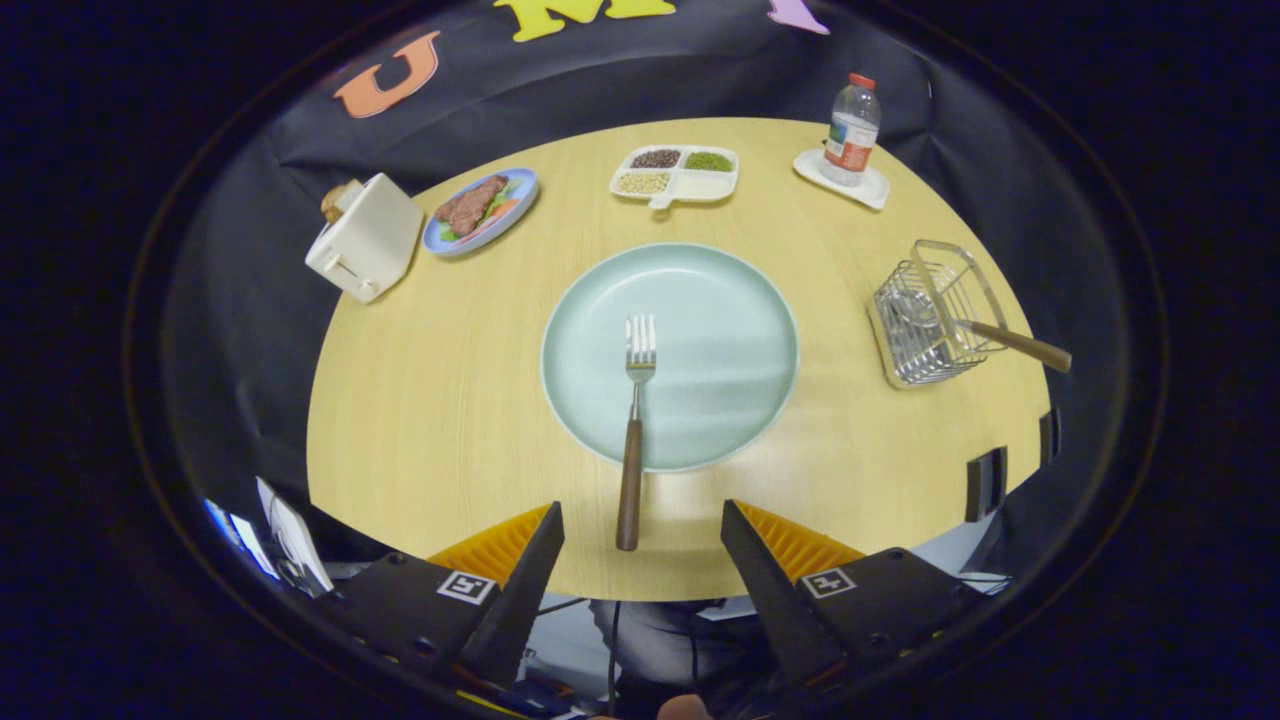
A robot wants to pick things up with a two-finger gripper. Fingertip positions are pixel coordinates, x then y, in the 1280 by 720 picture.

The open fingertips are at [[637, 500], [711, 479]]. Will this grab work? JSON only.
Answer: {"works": false, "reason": "finger_hits_object"}

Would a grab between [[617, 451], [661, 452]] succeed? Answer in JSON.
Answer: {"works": true}

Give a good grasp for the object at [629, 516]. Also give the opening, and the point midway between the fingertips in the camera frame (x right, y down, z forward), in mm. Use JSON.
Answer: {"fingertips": [[606, 492], [668, 495]], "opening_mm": 42, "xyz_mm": [-8, 96, 197]}

